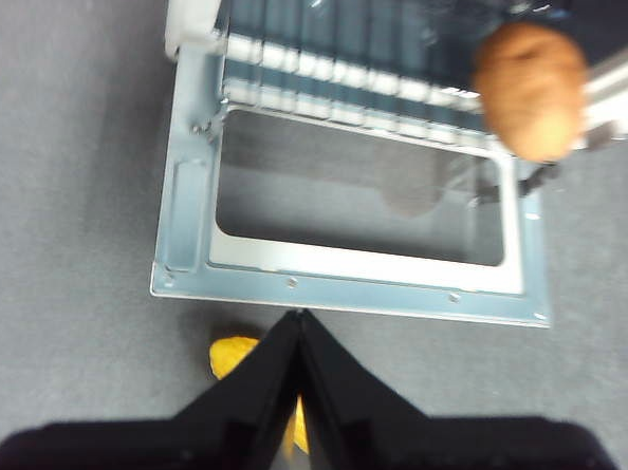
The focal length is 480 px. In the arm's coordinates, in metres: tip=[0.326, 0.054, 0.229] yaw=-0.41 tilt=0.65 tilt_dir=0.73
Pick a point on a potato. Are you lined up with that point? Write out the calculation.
Potato: pixel (532, 92)
Spot straight below the gripper: (203, 342)
Gap right in the picture ≈ 0.170 m
Gap up in the picture ≈ 0.141 m
Picture right, in the arm's axes = (cos(yaw), sin(yaw)) = (cos(-0.41), sin(-0.41)) = (0.917, -0.399)
Picture up, in the arm's axes = (-sin(yaw), cos(yaw)) = (0.399, 0.917)
Move = gap right * picture right + gap up * picture up = 0.170 * (0.917, -0.399) + 0.141 * (0.399, 0.917) = (0.212, 0.061) m
Target = tip + move = (0.326, 0.054) + (0.212, 0.061) = (0.538, 0.115) m
Length of the move = sqrt(0.212^2 + 0.061^2) = 0.221 m
Lined up (within 0.02 m)? 0.221 >= 0.02, so no
